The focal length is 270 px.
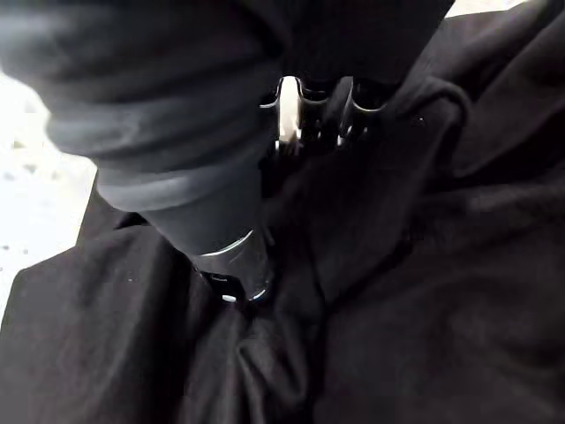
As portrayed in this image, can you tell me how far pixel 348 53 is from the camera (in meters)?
0.07

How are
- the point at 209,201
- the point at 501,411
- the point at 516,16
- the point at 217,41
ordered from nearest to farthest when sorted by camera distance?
the point at 217,41 < the point at 209,201 < the point at 501,411 < the point at 516,16

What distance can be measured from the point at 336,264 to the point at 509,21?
128 millimetres

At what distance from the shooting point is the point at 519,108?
0.11 meters

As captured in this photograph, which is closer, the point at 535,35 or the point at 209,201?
the point at 209,201

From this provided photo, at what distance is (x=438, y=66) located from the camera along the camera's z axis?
11.9 centimetres

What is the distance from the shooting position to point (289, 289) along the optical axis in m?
0.10

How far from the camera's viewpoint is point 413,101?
0.12m

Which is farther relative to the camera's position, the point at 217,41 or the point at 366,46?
the point at 366,46

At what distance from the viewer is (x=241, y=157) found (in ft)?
0.21

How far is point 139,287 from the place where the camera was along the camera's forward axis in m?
0.09

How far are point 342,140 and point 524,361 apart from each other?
4.15 inches

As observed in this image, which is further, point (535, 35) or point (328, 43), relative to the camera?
point (535, 35)

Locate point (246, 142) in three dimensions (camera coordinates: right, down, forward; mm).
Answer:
(-7, -19, 63)

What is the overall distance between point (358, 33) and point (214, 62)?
0.04 meters

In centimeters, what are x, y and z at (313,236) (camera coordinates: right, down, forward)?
(1.5, 0.6, 10.4)

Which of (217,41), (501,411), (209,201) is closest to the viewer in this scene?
(217,41)

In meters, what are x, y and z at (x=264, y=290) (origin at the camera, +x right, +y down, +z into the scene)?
(-0.004, 0.024, 0.093)

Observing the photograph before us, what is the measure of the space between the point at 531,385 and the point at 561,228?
0.06m

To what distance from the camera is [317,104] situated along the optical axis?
10.7 cm

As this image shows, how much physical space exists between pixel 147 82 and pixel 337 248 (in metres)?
0.08

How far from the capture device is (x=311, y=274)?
98mm
